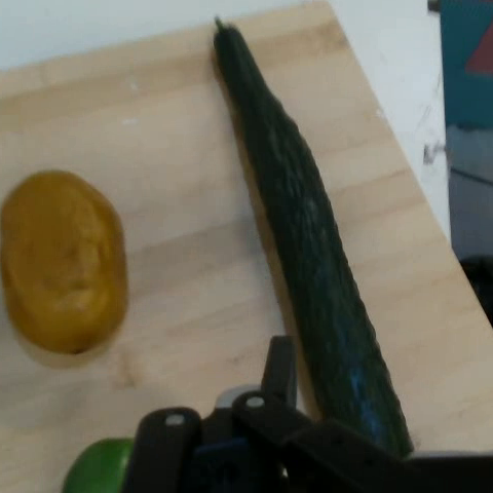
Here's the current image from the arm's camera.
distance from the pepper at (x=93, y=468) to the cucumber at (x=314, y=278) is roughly 132mm
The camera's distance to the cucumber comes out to 317mm.
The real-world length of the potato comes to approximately 89mm.
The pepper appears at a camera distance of 254mm.
